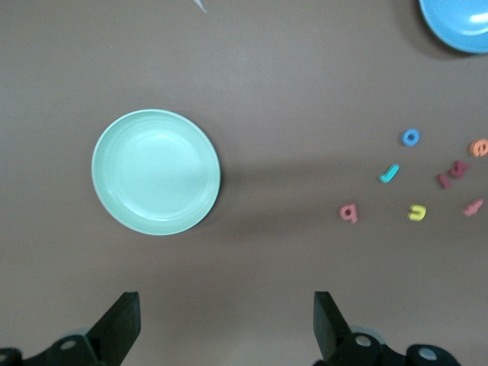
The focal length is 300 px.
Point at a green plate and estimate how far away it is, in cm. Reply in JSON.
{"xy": [156, 168], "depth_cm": 47.4}
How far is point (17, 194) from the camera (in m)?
0.49
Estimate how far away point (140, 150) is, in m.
0.47
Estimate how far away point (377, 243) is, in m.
0.51
